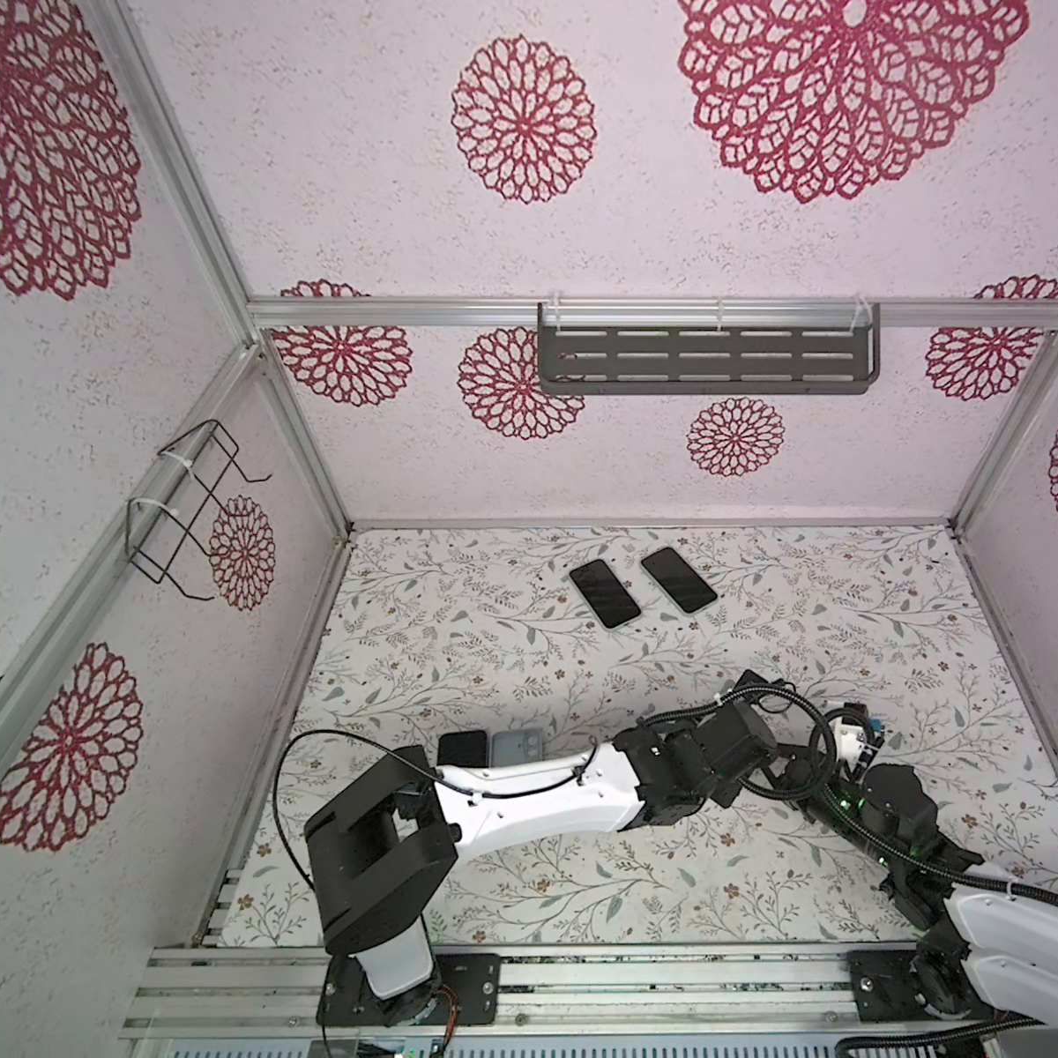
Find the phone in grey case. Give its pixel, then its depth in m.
(611, 601), 1.119 m
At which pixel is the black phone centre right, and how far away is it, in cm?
(678, 577), 114.6 cm
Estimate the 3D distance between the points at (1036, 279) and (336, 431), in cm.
110.2
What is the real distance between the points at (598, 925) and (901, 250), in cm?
97.3
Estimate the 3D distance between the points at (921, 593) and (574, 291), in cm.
75.9
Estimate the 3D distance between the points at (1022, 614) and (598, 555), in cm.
74.1
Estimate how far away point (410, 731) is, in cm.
96.7
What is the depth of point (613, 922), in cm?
80.7
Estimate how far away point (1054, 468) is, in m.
1.04
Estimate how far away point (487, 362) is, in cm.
102.1
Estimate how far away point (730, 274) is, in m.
0.92
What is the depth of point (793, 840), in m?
0.87
